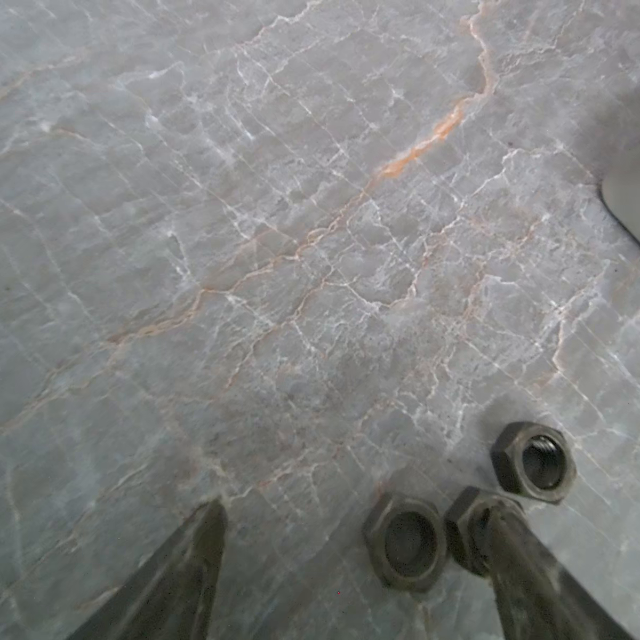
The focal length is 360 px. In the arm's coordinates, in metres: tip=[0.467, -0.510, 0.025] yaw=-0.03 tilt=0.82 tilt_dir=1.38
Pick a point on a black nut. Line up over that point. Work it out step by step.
Black nut: pixel (405, 536)
Where the gripper would land: (340, 515)
Error right in the picture ~ 0.017 m
Error up in the picture ~ -0.004 m
Picture right, in the arm's axes = (cos(yaw), sin(yaw)) = (cos(-0.03), sin(-0.03)) = (1.000, -0.030)
Picture up, in the arm's axes = (-sin(yaw), cos(yaw)) = (0.030, 1.000)
Move = error right * picture right + error up * picture up = 0.017 * (1.000, -0.030) + (-0.004) * (0.030, 1.000) = (0.017, -0.005) m
New position = tip + move = (0.467, -0.510) + (0.017, -0.005) = (0.484, -0.515) m
Length of the move = sqrt(0.017**2 + (-0.005)**2) = 0.018 m
Already lined up (within 0.02 m)? 0.018 < 0.02, so yes
